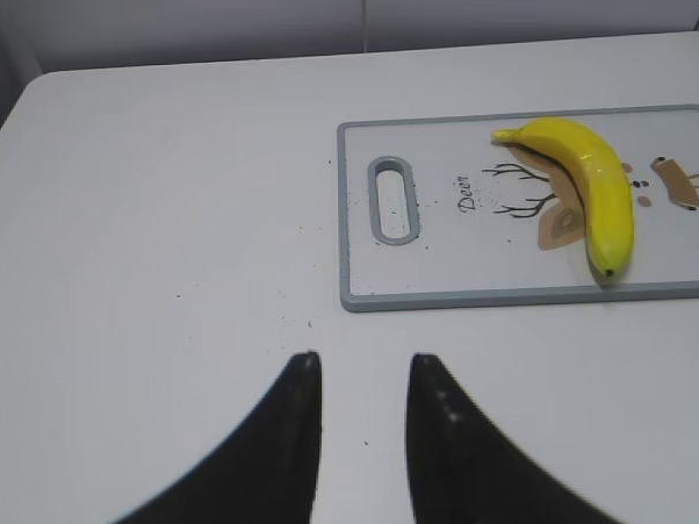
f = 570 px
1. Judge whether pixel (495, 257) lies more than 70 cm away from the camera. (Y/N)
N
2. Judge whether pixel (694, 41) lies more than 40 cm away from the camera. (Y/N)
Y
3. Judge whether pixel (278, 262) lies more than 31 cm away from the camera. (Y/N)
Y
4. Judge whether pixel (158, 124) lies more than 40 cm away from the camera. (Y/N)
Y
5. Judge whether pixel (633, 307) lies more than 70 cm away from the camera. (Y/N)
N
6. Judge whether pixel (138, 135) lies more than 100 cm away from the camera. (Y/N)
N
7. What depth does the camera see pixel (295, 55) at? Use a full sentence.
In camera coordinates, pixel (295, 55) has a depth of 70.3 cm.
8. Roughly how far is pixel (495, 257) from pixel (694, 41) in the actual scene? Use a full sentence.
Pixel (495, 257) and pixel (694, 41) are 43.1 cm apart.
